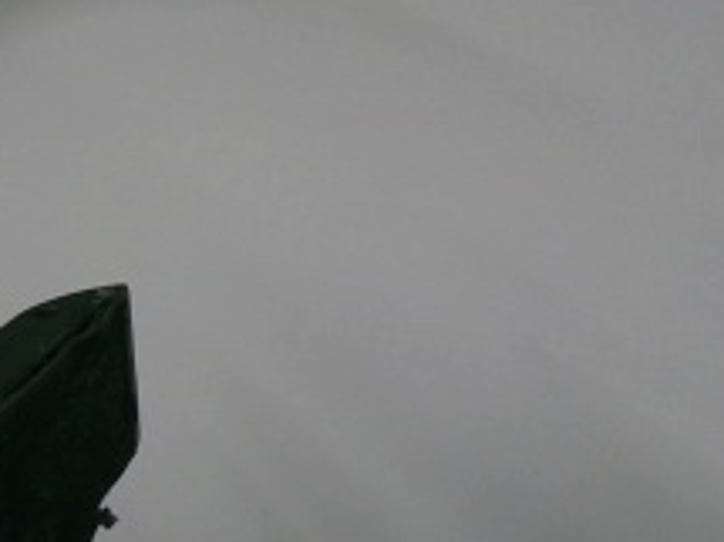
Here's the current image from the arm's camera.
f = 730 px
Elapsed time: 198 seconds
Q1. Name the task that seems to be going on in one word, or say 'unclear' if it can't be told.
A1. Unclear

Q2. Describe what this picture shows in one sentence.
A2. A dark, angular object, likely part of the gripper, juts in at the lower left against a plain, slightly blurry grey surface.

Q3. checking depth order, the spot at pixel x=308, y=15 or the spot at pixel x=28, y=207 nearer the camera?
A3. The spot at pixel x=28, y=207

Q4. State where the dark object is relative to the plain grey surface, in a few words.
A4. In front of the grey surface

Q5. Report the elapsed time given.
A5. 198 seconds

